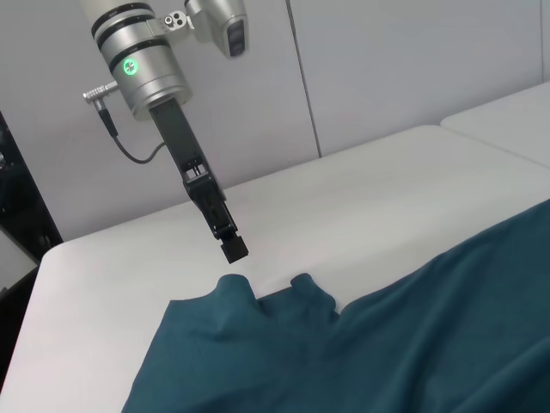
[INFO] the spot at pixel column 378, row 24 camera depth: 73 cm.
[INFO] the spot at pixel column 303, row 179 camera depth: 72 cm.
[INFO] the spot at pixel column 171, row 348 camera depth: 44 cm.
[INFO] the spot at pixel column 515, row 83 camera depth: 83 cm.
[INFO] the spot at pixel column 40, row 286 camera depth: 62 cm.
